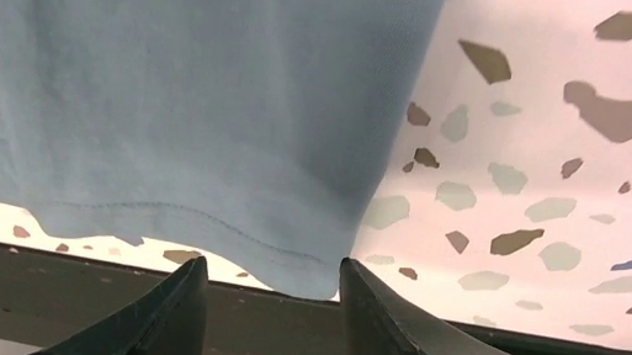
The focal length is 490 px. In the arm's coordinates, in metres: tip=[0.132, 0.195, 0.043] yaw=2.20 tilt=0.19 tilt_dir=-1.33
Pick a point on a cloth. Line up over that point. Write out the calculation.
Cloth: pixel (173, 73)
Going straight down, the gripper lands at: (290, 189)
Gap right in the image ≈ -0.038 m
Gap up in the image ≈ 0.043 m
Image right, in the arm's axes = (cos(yaw), sin(yaw)) = (cos(2.20), sin(2.20)) = (-0.589, 0.808)
Image up, in the arm's axes = (-sin(yaw), cos(yaw)) = (-0.808, -0.589)
Move = gap right * image right + gap up * image up = -0.038 * (-0.589, 0.808) + 0.043 * (-0.808, -0.589) = (-0.012, -0.056) m
Target = tip + move = (0.132, 0.195) + (-0.012, -0.056) = (0.120, 0.139) m
Distance to move = sqrt((-0.012)^2 + (-0.056)^2) = 0.057 m
Already lined up (within 0.02 m)? 0.057 >= 0.02, so no
